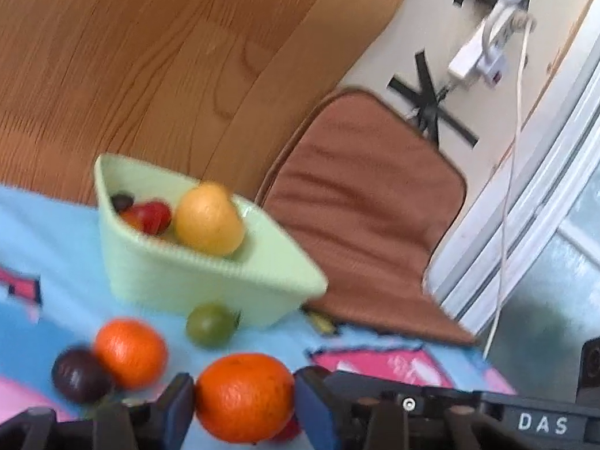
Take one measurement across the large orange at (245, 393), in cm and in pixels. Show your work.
Actual size: about 3.3 cm
Endpoints: (245, 352), (245, 443)
Size in pixels = 443 - 352 = 91 px
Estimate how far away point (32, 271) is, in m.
0.242
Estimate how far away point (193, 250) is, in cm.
37.4
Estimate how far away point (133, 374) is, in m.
0.197
